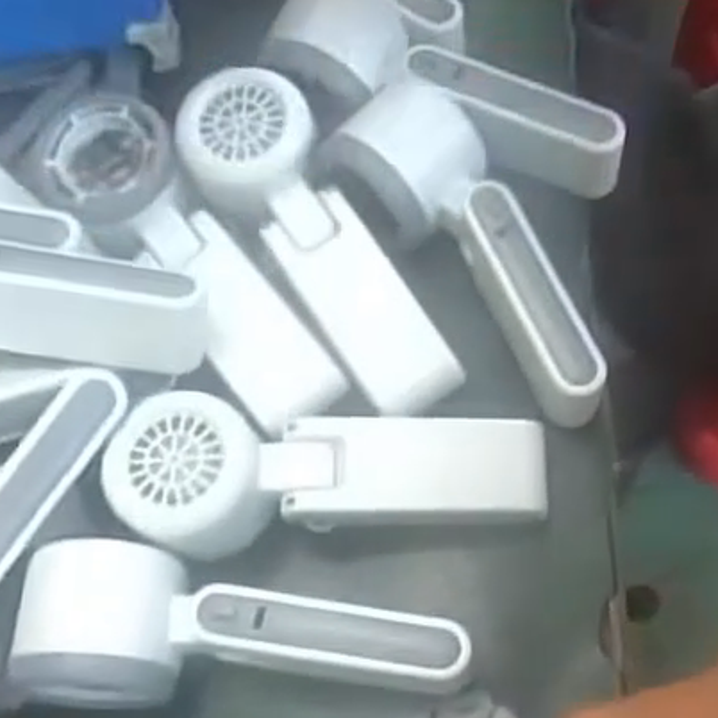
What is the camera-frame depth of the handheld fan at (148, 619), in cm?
42.9
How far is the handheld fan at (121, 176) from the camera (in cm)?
47.6
